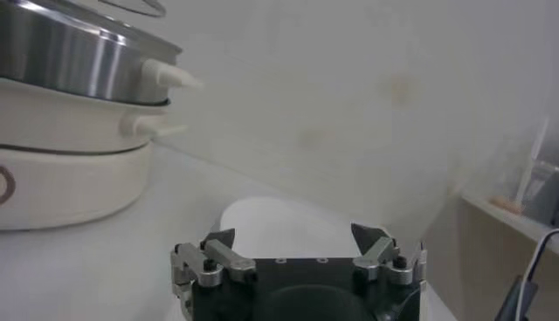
Prompt: Could you tell me how far apart the spot at pixel (366, 205) and the spot at pixel (86, 119) really are? Measure in cm. Roughly is fine.
Response: 62

Prompt: Could you tell me how far apart the spot at pixel (301, 168) and the spot at pixel (219, 64) really are? Measure in cm. Roughly is fine.
Response: 30

Prompt: Could you tell me how far apart the spot at pixel (113, 140) and the spot at pixel (431, 184) really are? Measure in cm. Roughly is fine.
Response: 69

Prompt: Please tell me the depth of the spot at pixel (219, 64) as seen from the camera. Measure in cm. Roughly is fine.
Response: 64

